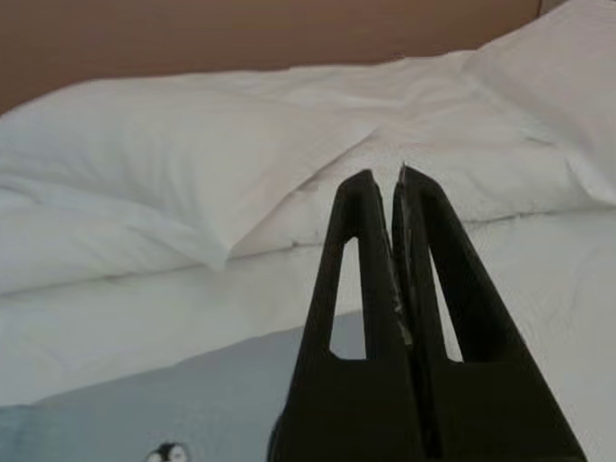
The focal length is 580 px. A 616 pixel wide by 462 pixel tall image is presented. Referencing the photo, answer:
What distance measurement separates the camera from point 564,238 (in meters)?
0.975

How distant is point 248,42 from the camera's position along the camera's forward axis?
218.2cm

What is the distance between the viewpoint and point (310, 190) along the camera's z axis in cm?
104.7

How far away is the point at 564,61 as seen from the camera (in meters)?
1.230

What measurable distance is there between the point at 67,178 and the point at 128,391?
2.036 feet

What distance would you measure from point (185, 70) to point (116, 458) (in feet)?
6.278

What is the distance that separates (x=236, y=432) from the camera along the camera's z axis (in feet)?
1.747

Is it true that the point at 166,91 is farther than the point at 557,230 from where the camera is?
Yes

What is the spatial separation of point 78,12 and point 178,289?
1552mm

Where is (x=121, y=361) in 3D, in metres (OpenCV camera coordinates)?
(-0.264, 0.186, 0.852)

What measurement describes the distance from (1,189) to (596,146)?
3.654ft

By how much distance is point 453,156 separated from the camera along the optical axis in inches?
41.34

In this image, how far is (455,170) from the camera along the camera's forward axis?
102.8 centimetres

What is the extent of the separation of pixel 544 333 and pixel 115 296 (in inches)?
26.67

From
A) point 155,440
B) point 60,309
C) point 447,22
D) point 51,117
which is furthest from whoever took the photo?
point 447,22

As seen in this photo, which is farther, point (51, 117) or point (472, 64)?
point (472, 64)

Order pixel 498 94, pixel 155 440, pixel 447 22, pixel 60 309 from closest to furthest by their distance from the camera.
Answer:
1. pixel 155 440
2. pixel 60 309
3. pixel 498 94
4. pixel 447 22

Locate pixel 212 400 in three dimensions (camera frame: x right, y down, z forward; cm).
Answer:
(-9.0, 16.1, 56.4)

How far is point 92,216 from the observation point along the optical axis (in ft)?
3.393

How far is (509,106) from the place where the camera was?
126.2 cm

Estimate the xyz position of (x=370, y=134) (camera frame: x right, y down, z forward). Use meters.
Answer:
(0.129, -0.198, 1.174)

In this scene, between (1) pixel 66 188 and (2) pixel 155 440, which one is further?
(1) pixel 66 188

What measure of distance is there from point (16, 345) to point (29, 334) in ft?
0.078
